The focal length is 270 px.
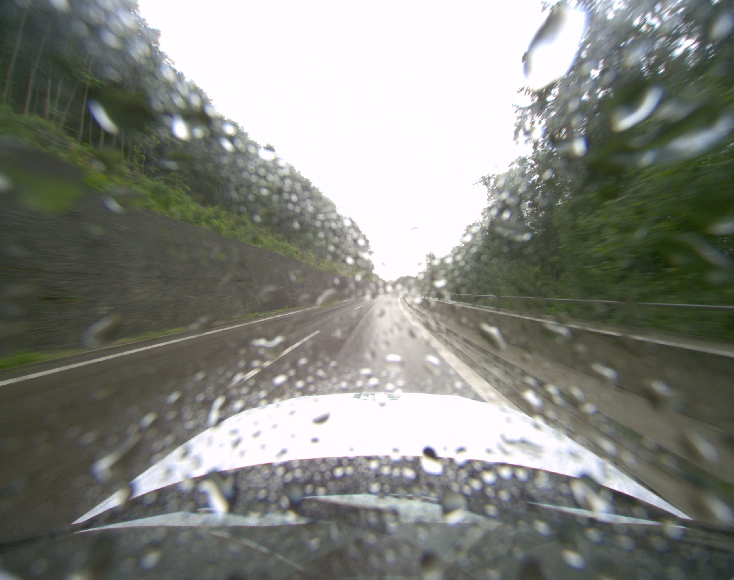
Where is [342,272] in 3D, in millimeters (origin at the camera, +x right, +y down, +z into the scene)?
(-7135, -3845, 66894)

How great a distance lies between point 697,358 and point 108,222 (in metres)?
14.3

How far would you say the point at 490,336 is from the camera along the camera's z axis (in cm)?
772

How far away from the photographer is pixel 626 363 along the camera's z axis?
349 cm

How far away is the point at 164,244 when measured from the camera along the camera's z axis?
459 inches

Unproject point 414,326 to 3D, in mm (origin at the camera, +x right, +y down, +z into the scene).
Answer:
(1787, 1572, 11461)

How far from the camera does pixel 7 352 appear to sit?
589 centimetres

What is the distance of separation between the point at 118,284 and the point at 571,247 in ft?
57.2

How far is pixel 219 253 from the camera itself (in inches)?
622

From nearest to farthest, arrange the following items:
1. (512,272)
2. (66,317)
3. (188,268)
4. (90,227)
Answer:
1. (66,317)
2. (90,227)
3. (188,268)
4. (512,272)

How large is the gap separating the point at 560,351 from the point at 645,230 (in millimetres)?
5454

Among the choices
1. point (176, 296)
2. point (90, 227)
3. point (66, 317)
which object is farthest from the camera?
point (176, 296)

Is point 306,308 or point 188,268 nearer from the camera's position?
point 188,268

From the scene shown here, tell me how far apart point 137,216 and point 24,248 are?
4392mm

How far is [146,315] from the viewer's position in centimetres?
951

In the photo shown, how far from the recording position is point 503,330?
22.7ft

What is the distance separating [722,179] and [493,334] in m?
5.57

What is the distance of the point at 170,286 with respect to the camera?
11067 mm

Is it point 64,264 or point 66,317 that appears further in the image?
point 64,264

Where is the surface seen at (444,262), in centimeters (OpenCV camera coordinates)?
(1317, -471, 5006)

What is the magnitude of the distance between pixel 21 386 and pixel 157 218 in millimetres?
8573

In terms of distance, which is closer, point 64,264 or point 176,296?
point 64,264

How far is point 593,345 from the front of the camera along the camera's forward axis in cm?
400
